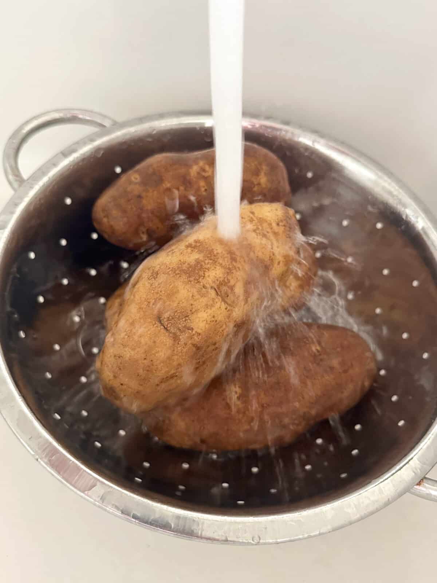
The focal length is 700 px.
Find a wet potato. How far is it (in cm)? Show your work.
Pixel: (273, 392)
Edge pixels: (161, 439), (369, 349)
Size in pixels = sqrt((369 - 161)^2 + (439 - 349)^2) = 227 px
Real size ≈ 12.0 cm
Distance from the camera = focal length * real size / size in pixels = 700 * 12.0 / 227 = 37.0 cm
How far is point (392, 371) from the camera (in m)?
0.395
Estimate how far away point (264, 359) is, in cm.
38.1
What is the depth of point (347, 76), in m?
0.422
